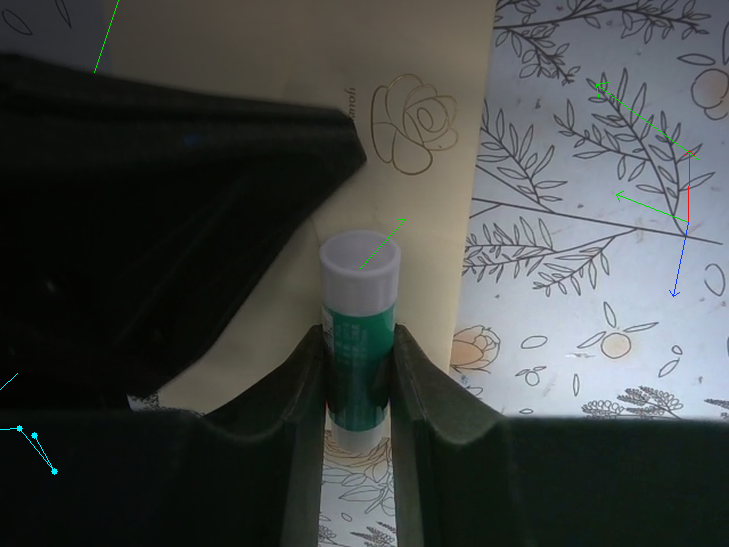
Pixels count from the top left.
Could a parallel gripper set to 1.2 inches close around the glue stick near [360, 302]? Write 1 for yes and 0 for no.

1

